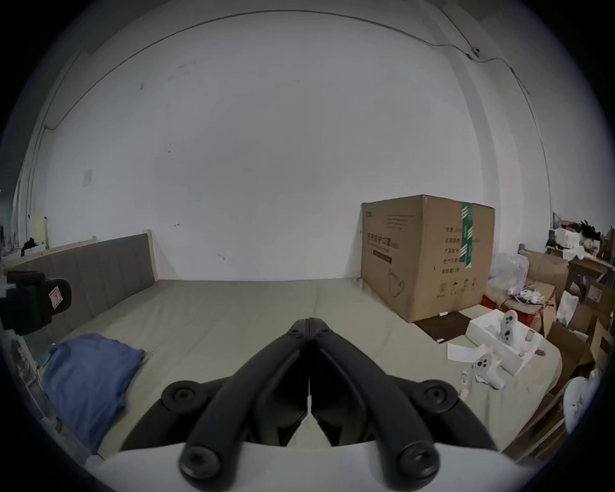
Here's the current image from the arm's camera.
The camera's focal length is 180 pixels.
Prompt: What is the distance between the camera and the spot at (264, 368)?
Response: ~6.3 cm

Prompt: Compare the depth of the spot at (186, 243) and the spot at (451, 341). Which is farther?
Response: the spot at (186, 243)

Prompt: distance the spot at (451, 341) and the spot at (247, 133)
Response: ~147.2 cm

Prompt: Let me check the distance from the spot at (186, 243) to the spot at (264, 368).
Response: ~128.4 cm

